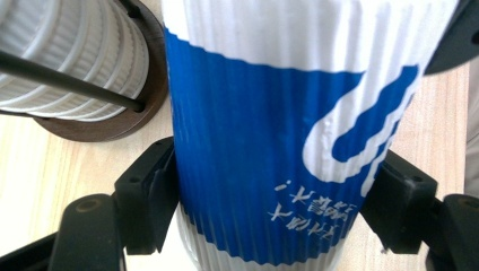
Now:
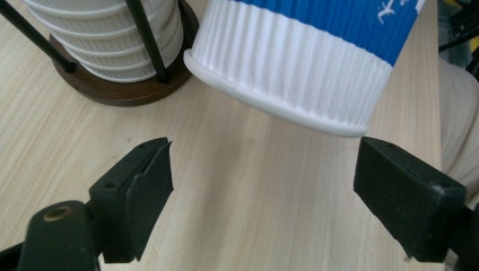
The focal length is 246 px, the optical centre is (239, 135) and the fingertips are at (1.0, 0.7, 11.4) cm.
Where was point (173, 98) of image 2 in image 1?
[155, 122]
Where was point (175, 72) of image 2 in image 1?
[149, 97]
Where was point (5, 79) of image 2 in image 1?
out of view
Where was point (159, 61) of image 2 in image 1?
[124, 98]
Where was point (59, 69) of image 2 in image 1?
[36, 118]
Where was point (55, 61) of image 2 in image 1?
[30, 116]
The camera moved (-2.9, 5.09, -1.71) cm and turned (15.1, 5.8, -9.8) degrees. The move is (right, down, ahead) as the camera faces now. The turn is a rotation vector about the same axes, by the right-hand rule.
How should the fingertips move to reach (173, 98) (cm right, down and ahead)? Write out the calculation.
Match in image 1: (155, 122)
Lens distortion: small
With the camera's turn undone = (155, 122) rotated by (-15.1, -5.8, 9.8) degrees = (123, 171)
Shift in y = 171 - 98 = 73 px
Pixels from centre = 171 - 135 = 36 px
Depth = (focal length * move down - pixels from centre * move ahead) / shift = (246 * 5.09 - 36 * (-1.71)) / 73 = (1252.14 - (-61.56)) / 73 = 1313.7 / 73 = 18.0 cm
Right of the camera = (x - centre x) * depth / focal length = (173 - 239) * 18.0 / 246 = -4.8 cm
Down from the camera = (y - centre y) * depth / focal length = (98 - 135) * 18.0 / 246 = -2.7 cm
Offset = (right, down, depth) - fingertips = (-4.8, -2.7, 18.0) - (1.0, 0.7, 11.4) = (-5.8, -3.4, 6.6) cm
Between the fingers? no
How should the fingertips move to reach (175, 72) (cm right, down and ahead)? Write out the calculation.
Match in image 1: (149, 97)
Lens distortion: small
With the camera's turn undone = (149, 97) rotated by (-15.1, -5.8, 9.8) degrees = (124, 144)
Shift in y = 144 - 72 = 72 px
Pixels from centre = 144 - 135 = 9 px
Depth = (focal length * move down - pixels from centre * move ahead) / shift = (246 * 5.09 - 9 * (-1.71)) / 72 = (1252.14 - (-15.39)) / 72 = 1267.53 / 72 = 17.6 cm
Right of the camera = (x - centre x) * depth / focal length = (175 - 239) * 17.6 / 246 = -4.6 cm
Down from the camera = (y - centre y) * depth / focal length = (72 - 135) * 17.6 / 246 = -4.5 cm
Offset = (right, down, depth) - fingertips = (-4.6, -4.5, 17.6) - (1.0, 0.7, 11.4) = (-5.6, -5.2, 6.2) cm
Between the fingers? no
